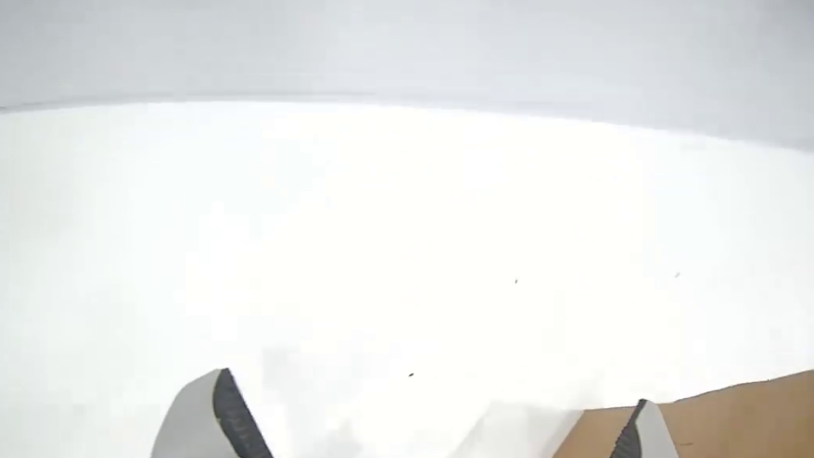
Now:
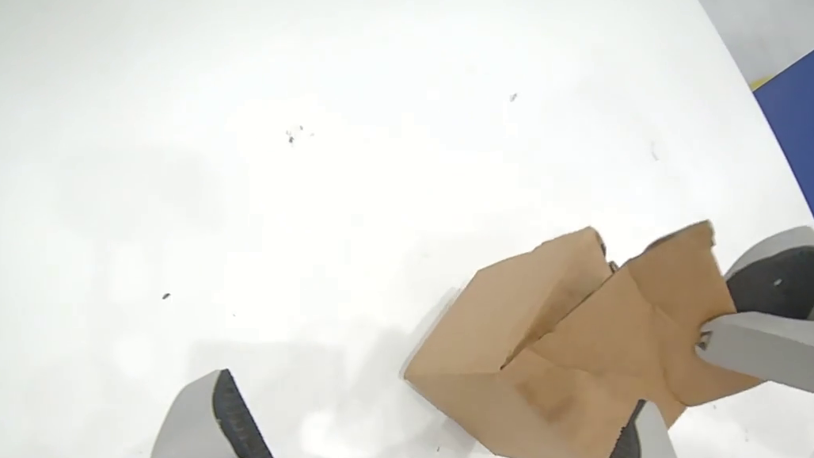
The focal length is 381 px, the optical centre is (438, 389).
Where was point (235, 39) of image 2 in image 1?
[503, 196]
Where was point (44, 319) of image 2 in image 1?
[338, 370]
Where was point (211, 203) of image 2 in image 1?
[458, 316]
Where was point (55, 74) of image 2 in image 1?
[384, 193]
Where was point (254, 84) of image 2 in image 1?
[507, 234]
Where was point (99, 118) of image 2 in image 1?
[406, 236]
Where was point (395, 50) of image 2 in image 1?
[606, 223]
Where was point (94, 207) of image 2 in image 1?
[388, 300]
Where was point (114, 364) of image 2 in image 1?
[370, 413]
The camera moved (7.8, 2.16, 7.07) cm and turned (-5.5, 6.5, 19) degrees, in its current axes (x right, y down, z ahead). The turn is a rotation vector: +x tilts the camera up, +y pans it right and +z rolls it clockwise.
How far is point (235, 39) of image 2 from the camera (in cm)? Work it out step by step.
Same point in image 1: (503, 196)
Lens distortion: too large to triangulate
Depth by eye ≈ 19.9 cm
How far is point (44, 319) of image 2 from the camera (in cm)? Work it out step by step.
Same point in image 1: (338, 370)
Lens distortion: too large to triangulate
Depth by eye ≈ 15.1 cm
